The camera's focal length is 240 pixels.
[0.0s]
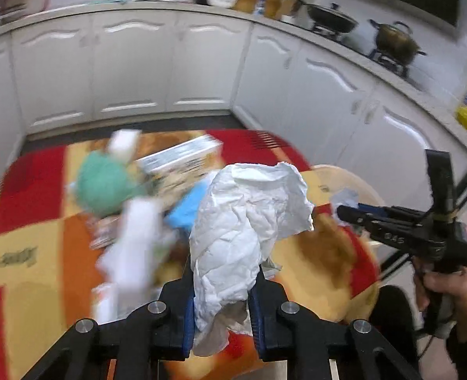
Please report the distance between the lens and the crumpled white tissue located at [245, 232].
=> Roughly 0.09 m.
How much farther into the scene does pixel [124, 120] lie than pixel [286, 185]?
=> Roughly 1.20 m.
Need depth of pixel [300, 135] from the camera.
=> Roughly 1.11 m.
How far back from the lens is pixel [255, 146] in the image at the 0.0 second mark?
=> Roughly 0.47 m.
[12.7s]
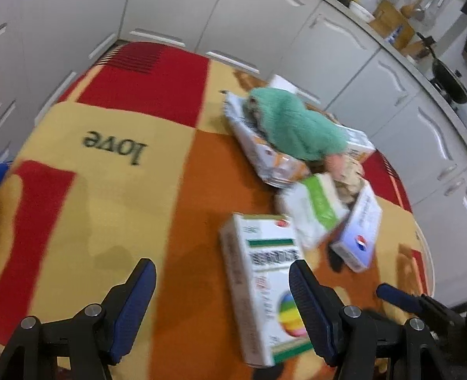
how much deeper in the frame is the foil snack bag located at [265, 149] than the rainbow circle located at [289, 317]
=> Roughly 0.07 m.
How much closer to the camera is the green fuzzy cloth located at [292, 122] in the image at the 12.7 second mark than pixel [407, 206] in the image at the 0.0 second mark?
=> 0.47 m.
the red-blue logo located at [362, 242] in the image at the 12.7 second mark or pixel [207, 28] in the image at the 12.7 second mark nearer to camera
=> The red-blue logo located at [362, 242] in the image at the 12.7 second mark.
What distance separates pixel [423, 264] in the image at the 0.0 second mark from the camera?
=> Roughly 0.18 m.
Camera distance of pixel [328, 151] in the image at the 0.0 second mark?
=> Roughly 0.98 m.
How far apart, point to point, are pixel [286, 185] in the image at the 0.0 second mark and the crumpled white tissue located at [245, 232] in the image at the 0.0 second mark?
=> Roughly 0.03 m.
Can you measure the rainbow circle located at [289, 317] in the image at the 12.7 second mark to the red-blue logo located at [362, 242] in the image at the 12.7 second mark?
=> Roughly 0.14 m.
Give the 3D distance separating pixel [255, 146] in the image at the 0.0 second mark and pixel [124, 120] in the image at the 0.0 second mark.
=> Roughly 1.15 m.
